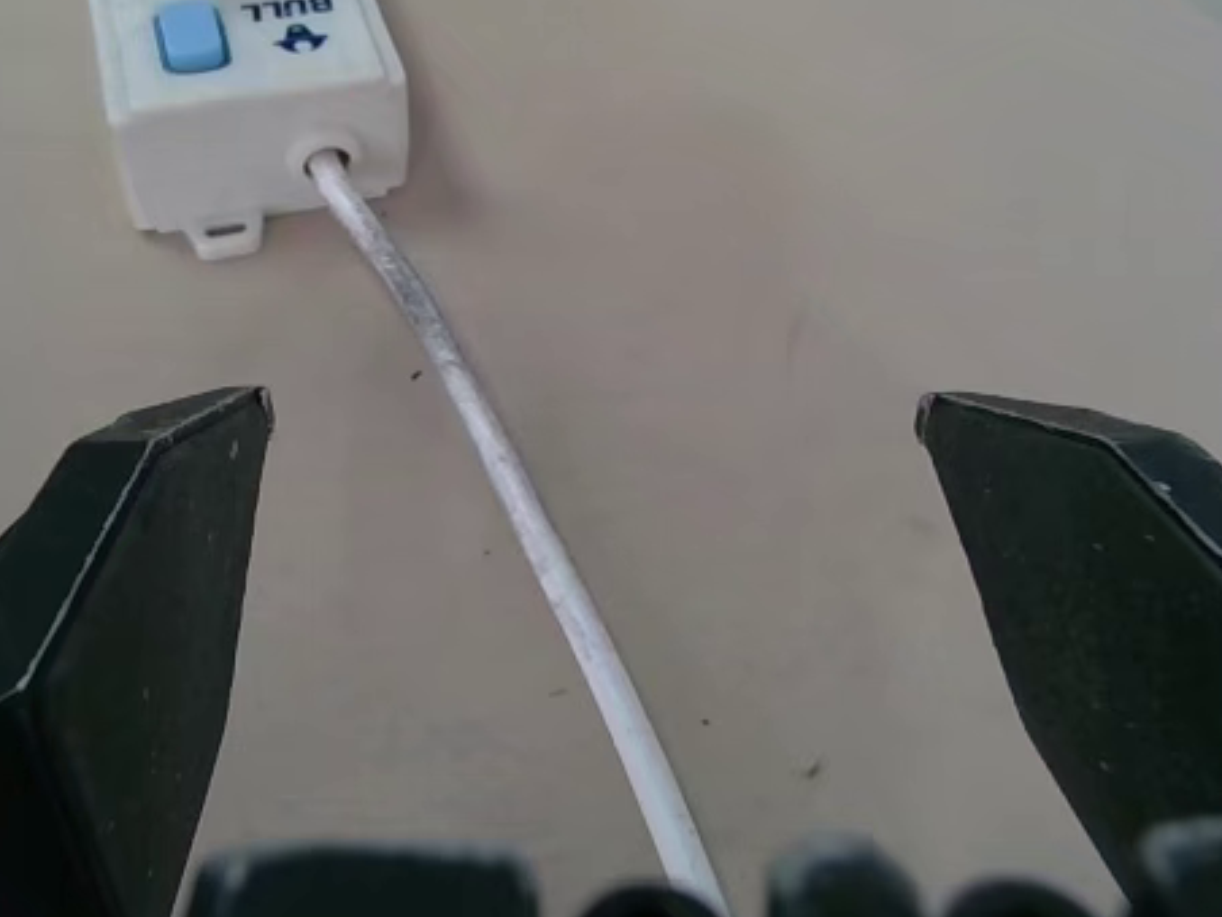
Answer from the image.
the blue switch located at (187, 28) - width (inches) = 0.5
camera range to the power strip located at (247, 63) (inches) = 8.0
